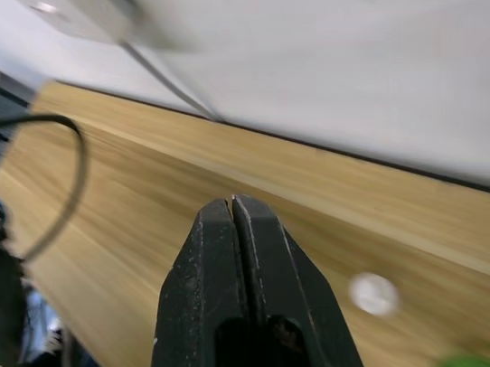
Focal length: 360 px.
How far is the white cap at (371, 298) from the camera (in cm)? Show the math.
Real size ≈ 2.6 cm
Edge pixels: (366, 311), (382, 277)
Apparent size = √((382 - 366)² + (311 - 277)²) = 38 px
Distance = focal length × real size / apparent size = 360 × 2.6 / 38 = 24.6 cm
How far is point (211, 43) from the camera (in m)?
0.271
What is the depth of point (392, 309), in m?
0.239
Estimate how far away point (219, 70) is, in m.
0.312
